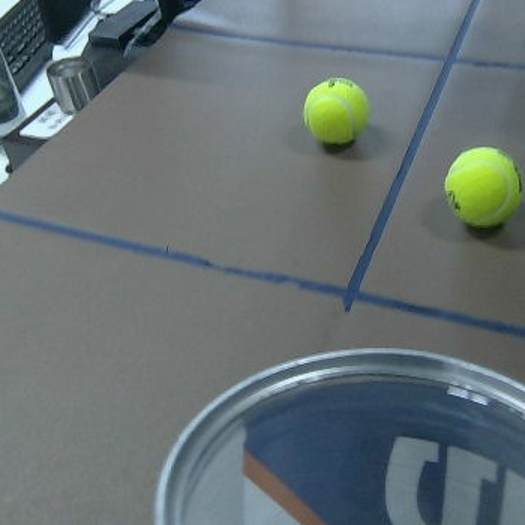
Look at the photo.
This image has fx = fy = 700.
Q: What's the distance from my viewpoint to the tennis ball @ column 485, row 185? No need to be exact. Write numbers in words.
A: Sixty centimetres.
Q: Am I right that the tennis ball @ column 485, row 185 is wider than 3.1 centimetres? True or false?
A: True.
